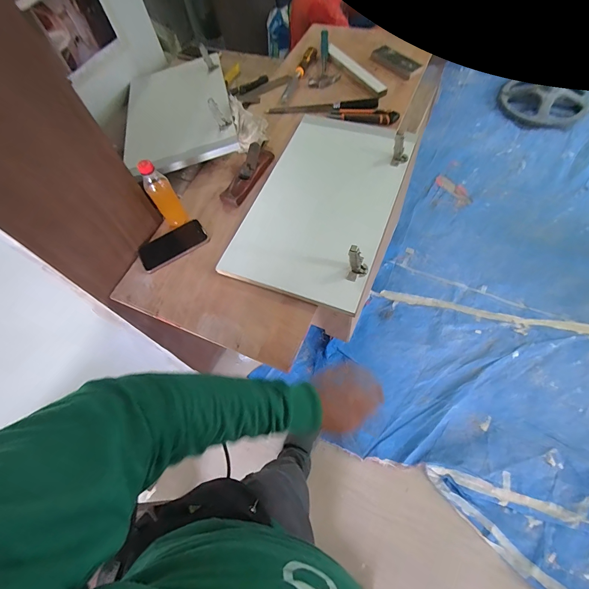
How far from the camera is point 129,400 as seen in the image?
286mm

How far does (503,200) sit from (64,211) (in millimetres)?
1895

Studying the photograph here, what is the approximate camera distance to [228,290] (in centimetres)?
75.0

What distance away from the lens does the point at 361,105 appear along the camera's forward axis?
0.942 m

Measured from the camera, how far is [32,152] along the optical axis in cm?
53.4

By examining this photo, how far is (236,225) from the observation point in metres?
0.815

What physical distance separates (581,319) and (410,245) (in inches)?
30.00

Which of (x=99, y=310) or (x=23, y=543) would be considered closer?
(x=23, y=543)

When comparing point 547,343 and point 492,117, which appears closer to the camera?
point 547,343

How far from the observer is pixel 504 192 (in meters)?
1.729

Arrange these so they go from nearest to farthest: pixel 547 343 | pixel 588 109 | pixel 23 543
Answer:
pixel 23 543
pixel 547 343
pixel 588 109

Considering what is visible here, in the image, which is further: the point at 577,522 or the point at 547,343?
the point at 547,343

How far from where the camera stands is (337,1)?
1.519 meters

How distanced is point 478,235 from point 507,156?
632mm

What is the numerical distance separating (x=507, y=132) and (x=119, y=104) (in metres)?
2.053

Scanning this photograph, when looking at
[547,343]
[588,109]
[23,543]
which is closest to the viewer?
[23,543]

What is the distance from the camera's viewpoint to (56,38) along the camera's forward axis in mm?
903

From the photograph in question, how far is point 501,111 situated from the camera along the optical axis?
2008 mm

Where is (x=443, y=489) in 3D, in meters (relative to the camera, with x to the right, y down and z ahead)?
(0.511, 0.668, 1.123)

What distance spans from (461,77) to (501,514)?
2474 millimetres

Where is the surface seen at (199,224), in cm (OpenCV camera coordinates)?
(-23.6, -17.4, 80.8)

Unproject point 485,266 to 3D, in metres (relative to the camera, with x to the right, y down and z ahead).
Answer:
(0.891, -0.133, 1.523)

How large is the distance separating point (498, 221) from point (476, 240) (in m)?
0.170
